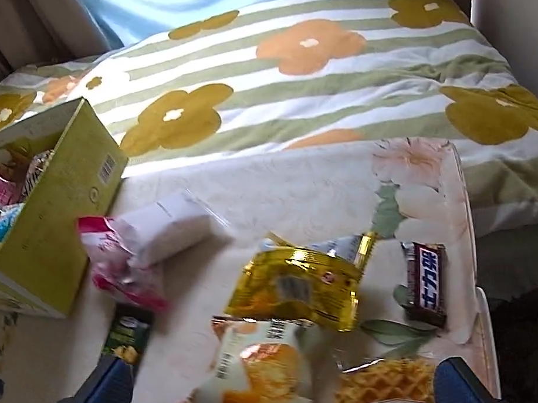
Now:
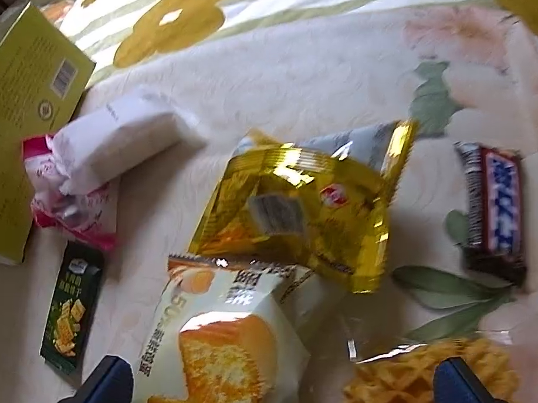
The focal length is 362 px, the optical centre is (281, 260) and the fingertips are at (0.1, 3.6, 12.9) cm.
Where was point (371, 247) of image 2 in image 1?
[348, 307]
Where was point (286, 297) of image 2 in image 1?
[300, 336]
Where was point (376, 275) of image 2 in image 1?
[351, 322]
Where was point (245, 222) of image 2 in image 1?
[270, 293]
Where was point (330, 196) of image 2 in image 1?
[325, 277]
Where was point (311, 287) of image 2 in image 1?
[314, 332]
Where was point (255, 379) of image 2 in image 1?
[288, 377]
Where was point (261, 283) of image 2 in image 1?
[287, 327]
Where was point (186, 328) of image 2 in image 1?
[244, 352]
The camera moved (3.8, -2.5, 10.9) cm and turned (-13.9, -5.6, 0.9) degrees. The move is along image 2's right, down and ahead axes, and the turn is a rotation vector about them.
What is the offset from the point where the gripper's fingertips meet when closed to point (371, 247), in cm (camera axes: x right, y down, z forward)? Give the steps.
In image 1: (348, 307)
Lens distortion: too large to triangulate
Depth by eye ≈ 14.6 cm
Right of the camera = (x - centre x) × depth / focal length = (371 - 281) × 14.6 / 362 = 3.6 cm
Down from the camera = (y - centre y) × depth / focal length = (247 - 260) × 14.6 / 362 = -0.5 cm
Offset = (right, down, depth) - fingertips = (3.6, -0.5, 14.6) - (0.1, 3.6, 12.9) = (3.5, -4.1, 1.7) cm
Between the fingers? no
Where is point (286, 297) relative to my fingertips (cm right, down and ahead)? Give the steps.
In image 1: (300, 336)
Lens distortion: small
Without the rotation = (300, 336) rotated by (13.9, 5.6, -0.9) degrees = (336, 247)
Disparity in x = 336 - 286 = 50 px
Pixels from centre = 336 - 281 = 55 px
Depth = (focal length × move right - pixels from centre × move ahead) / disparity = (362 × 3.8 - 55 × 10.9) / 50 = (1375.6 - 599.5) / 50 = 776.1 / 50 = 15.5 cm
Right of the camera = (x - centre x) × depth / focal length = (286 - 281) × 15.5 / 362 = 0.2 cm
Down from the camera = (y - centre y) × depth / focal length = (297 - 260) × 15.5 / 362 = 1.6 cm
Offset = (right, down, depth) - fingertips = (0.2, 1.6, 15.5) - (0.1, 3.6, 12.9) = (0.1, -2.0, 2.6) cm
Between the fingers? no
